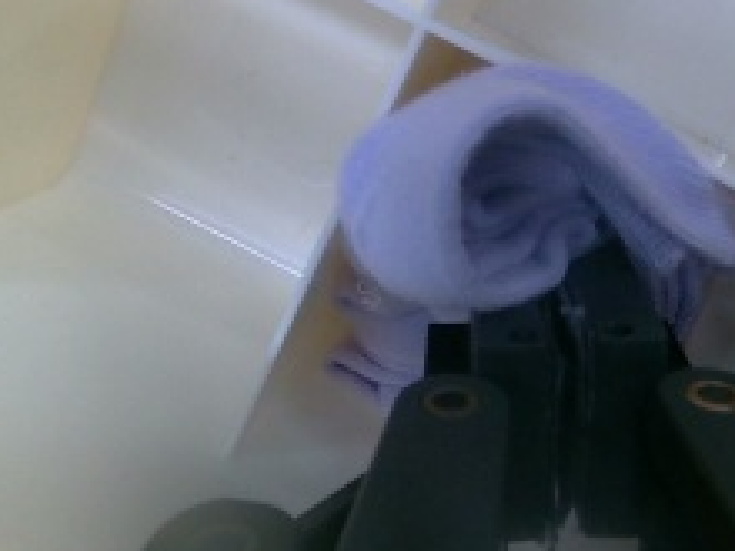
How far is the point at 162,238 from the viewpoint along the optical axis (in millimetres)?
143

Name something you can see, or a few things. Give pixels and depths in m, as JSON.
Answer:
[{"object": "cream compartment tray", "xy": [71, 342], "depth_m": 0.112}]

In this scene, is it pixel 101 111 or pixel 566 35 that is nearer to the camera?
pixel 566 35

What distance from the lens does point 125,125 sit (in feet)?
0.470

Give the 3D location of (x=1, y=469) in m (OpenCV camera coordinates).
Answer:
(-0.041, 0.022, 0.090)

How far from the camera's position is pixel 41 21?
117 millimetres

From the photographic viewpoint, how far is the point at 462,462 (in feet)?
0.201

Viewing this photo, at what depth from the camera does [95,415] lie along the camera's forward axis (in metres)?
0.102

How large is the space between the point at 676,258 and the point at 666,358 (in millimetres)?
19

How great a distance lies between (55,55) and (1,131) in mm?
15

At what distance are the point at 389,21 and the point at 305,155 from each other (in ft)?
0.095

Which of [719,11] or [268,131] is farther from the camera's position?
[268,131]

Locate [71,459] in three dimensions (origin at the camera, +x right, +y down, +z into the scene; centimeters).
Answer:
(-3.5, 2.2, 9.5)

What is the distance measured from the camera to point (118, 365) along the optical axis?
112 mm

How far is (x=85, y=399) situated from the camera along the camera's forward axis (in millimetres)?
104

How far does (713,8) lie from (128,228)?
111 mm

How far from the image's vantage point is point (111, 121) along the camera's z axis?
0.472ft

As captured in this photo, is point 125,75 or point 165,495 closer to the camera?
point 165,495
